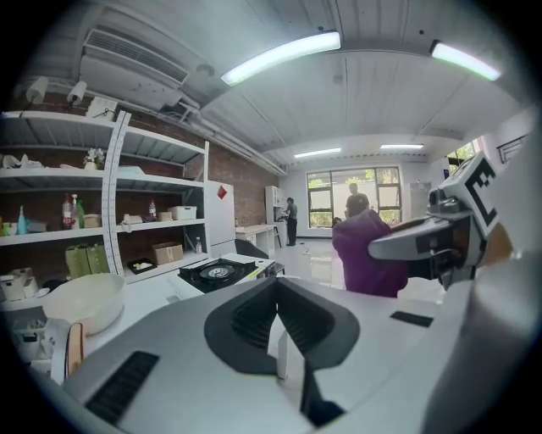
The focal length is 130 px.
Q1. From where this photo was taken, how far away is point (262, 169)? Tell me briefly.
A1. Around 3.96 metres.

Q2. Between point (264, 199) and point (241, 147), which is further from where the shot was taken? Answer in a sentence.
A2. My answer is point (264, 199).

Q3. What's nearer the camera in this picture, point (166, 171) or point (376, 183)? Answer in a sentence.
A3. That would be point (166, 171).

